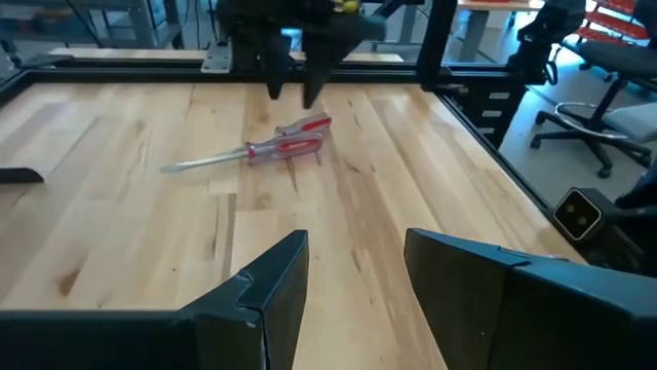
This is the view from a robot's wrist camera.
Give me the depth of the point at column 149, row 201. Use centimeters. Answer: 36.6 cm
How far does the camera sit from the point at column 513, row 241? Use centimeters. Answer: 35.9 cm
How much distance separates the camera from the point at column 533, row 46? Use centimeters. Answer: 67.3 cm
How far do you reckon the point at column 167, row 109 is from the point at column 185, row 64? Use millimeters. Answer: 159 mm
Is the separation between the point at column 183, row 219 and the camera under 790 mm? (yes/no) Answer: Yes
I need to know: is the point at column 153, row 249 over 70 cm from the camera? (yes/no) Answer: No
